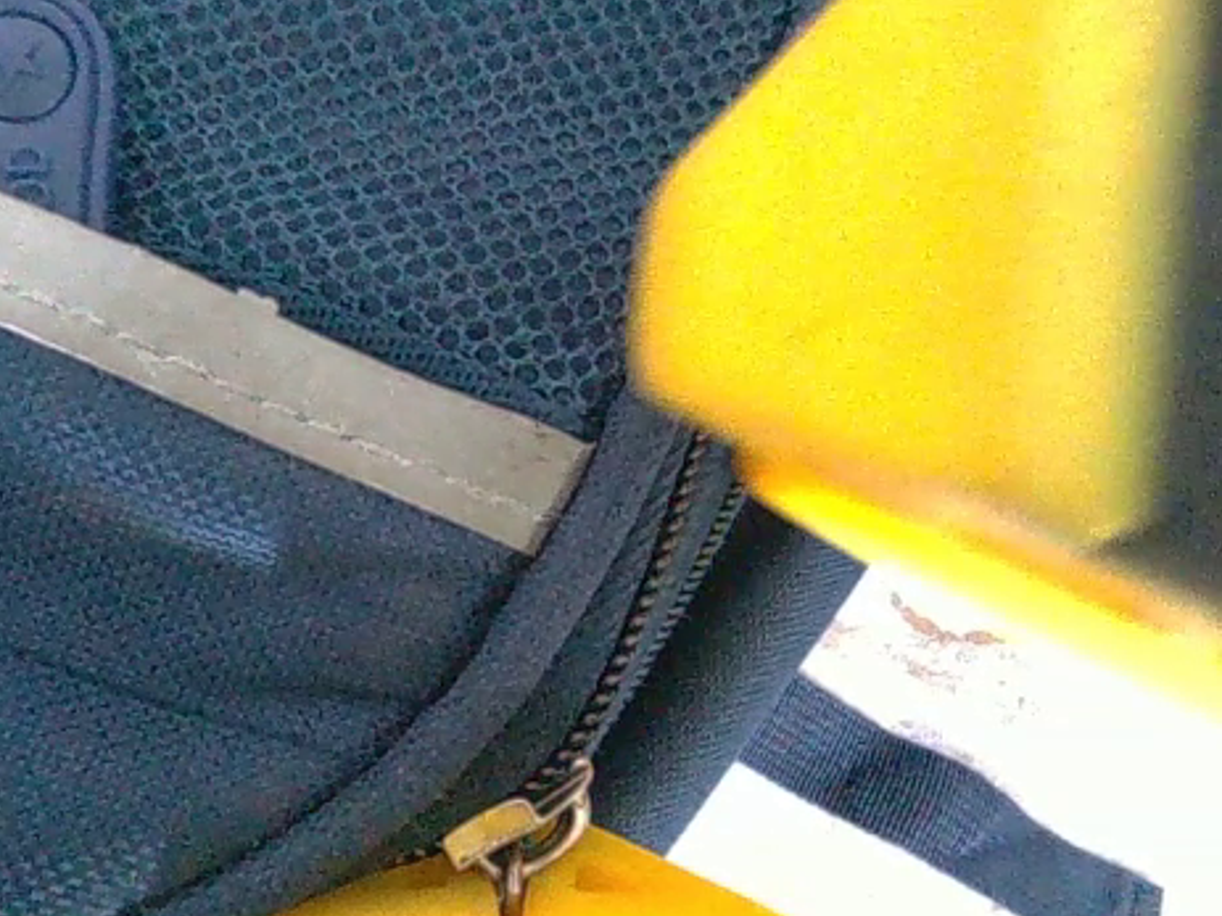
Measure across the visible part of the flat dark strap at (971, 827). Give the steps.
Physical size ≈ 2.3 cm
Edges: (946, 873), (994, 788)
Size in the image = sqrt((994 - 946)^2 + (873 - 788)^2) = 98 px
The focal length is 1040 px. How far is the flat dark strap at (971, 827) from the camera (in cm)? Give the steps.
Distance = focal length * physical size / size in the image = 1040 * 2.3 / 98 = 24.4 cm
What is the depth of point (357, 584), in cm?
8.5
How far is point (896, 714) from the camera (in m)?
0.235
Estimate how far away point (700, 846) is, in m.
0.224
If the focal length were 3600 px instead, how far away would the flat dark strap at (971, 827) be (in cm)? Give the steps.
Distance = focal length * physical size / size in the image = 3600 * 2.3 / 98 = 84.5 cm
